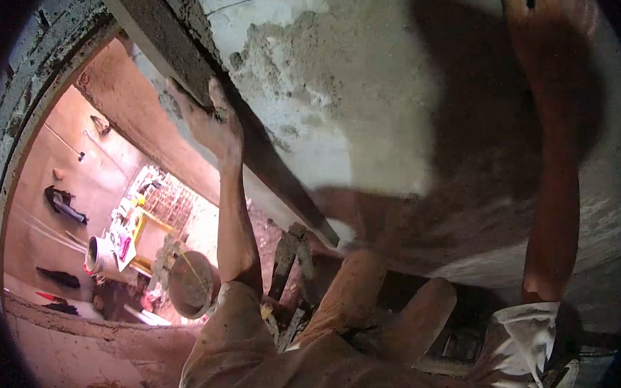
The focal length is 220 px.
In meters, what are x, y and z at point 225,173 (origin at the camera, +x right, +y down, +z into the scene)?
(-0.133, -0.032, 0.329)

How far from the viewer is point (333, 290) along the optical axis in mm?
597

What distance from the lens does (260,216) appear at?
98.21 inches

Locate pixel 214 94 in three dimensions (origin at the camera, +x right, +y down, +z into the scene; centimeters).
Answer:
(-14.4, -14.7, 28.4)

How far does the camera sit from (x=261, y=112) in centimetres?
35.5

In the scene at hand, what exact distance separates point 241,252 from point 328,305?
350 mm

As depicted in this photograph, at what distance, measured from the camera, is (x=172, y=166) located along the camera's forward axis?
4.868ft

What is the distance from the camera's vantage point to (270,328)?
2.383ft

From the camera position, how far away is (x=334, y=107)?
0.984 ft

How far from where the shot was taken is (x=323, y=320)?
1.737 ft

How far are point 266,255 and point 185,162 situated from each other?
139.4 centimetres

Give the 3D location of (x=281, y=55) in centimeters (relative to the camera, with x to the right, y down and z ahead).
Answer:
(-3.9, -17.9, 24.4)

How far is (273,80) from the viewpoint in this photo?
0.944ft

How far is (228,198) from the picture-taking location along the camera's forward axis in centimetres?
33.5
